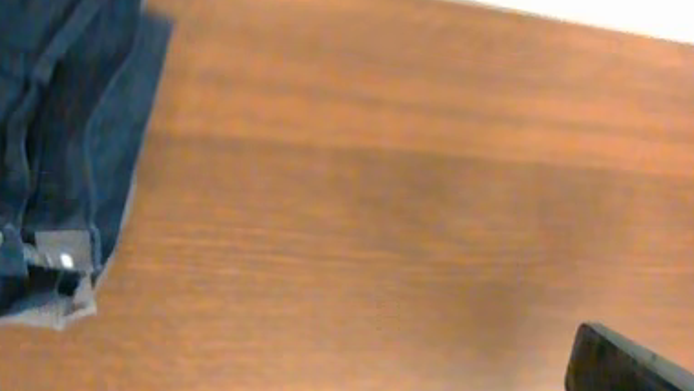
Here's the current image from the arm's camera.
### Tell me how far into the scene the surface at (601,353) sits, measured from the camera. In mm, please. A rough figure will do.
93

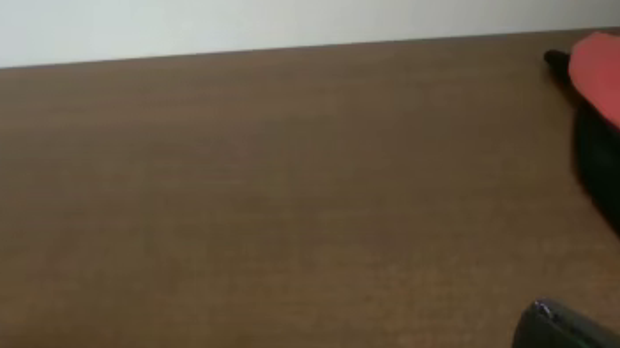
### Tell me how far into the scene the surface at (218,149) sits, measured from the camera. In mm, please. A rough figure will do.
458

